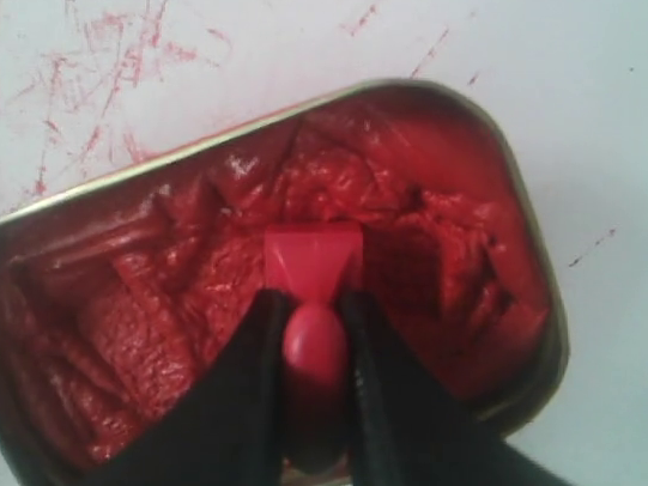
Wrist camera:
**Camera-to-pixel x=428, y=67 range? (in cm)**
16.6 centimeters.

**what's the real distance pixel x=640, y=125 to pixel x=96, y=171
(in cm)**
16.1 centimeters.

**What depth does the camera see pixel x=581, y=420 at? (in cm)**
21.1 centimeters.

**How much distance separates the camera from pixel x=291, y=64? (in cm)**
16.1 centimeters.

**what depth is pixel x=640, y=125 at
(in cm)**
18.0 centimeters.

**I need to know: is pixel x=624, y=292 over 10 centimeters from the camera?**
Yes.

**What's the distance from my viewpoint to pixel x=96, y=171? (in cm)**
16.4 centimeters.

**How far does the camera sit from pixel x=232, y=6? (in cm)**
15.5 centimeters.

